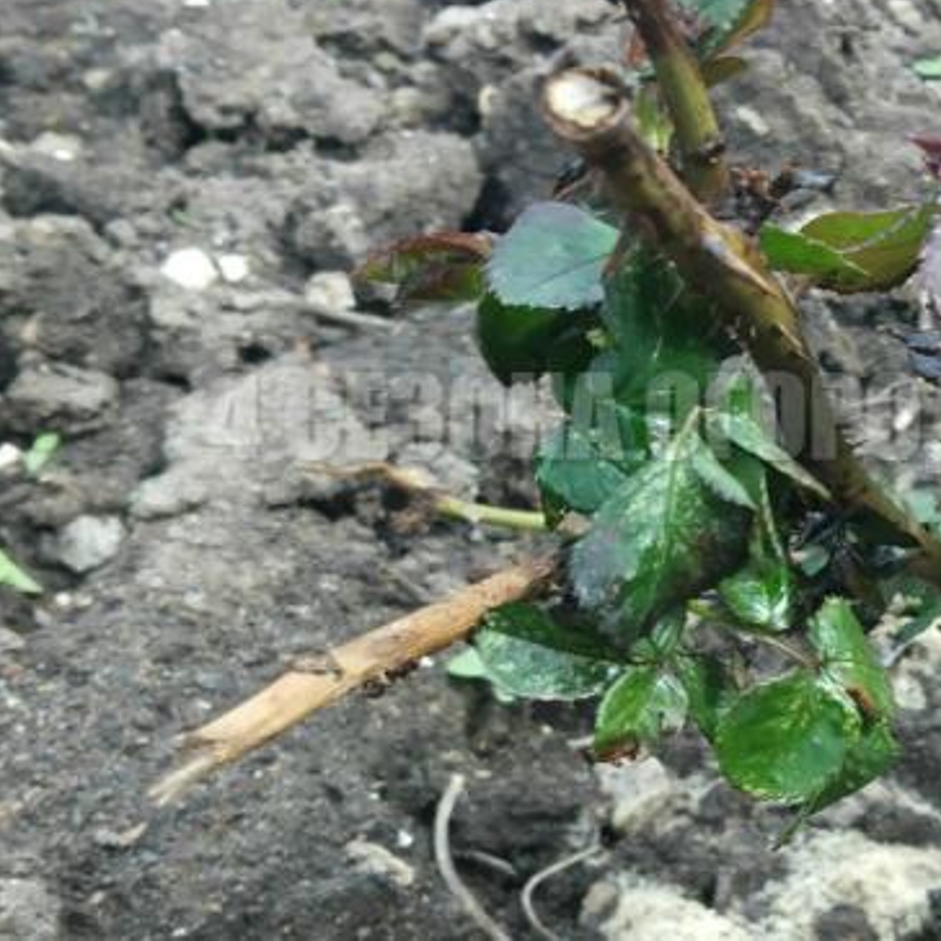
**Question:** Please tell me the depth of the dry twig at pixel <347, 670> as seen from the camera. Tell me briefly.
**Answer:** 45.6 centimetres or so.

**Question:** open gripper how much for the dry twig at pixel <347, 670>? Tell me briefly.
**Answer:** The dry twig at pixel <347, 670>: about 0.8 centimetres.

